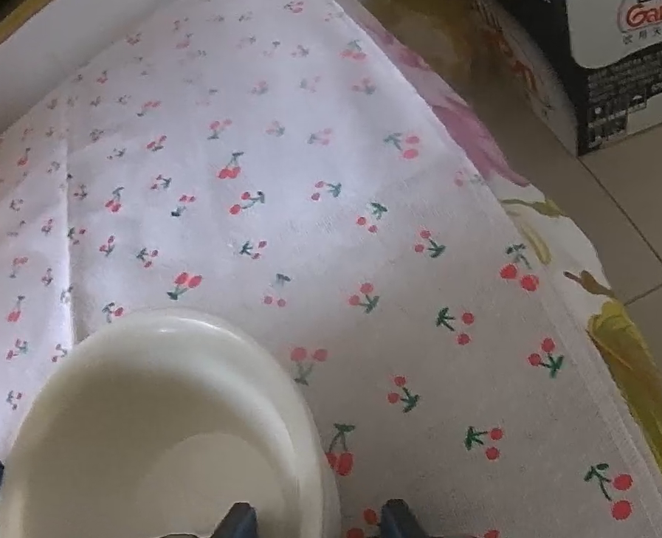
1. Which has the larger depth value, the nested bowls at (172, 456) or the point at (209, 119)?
the point at (209, 119)
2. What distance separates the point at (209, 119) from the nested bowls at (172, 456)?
approx. 20.3 centimeters
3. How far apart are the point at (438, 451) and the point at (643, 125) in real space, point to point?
approx. 56.7 centimeters
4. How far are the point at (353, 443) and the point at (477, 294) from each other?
approx. 6.7 centimeters
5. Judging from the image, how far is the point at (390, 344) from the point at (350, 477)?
approx. 4.8 centimeters
